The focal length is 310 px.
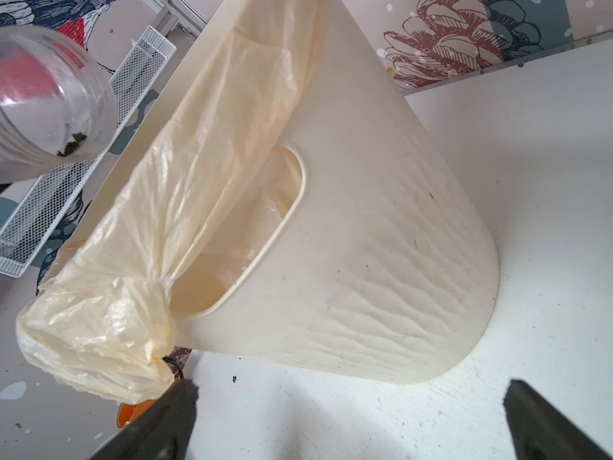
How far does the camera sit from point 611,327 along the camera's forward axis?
0.690 feet

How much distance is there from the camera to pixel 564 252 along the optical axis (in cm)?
25.3

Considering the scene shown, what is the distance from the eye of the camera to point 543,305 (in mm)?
251

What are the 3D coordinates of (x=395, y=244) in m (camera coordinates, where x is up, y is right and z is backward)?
(-0.008, 0.054, -0.181)

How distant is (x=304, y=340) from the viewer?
0.19 m

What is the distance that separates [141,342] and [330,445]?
0.978 ft

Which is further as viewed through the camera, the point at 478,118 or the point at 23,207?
the point at 23,207

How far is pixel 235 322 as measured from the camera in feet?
0.54

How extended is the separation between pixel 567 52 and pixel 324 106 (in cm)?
38.2

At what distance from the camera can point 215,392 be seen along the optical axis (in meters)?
0.59

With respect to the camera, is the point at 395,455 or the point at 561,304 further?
the point at 395,455

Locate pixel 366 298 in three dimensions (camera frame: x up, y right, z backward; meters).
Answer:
(-0.038, 0.037, -0.187)

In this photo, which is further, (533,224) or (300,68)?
(533,224)

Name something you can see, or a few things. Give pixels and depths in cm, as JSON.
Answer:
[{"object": "yellowish bag", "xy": [189, 184], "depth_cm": 11.6}, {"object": "bin", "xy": [358, 232], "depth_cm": 16.4}]

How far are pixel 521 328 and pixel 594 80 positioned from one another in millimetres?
258

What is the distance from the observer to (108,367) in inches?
6.57

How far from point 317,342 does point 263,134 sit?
5.09 inches

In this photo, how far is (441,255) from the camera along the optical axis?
0.692ft
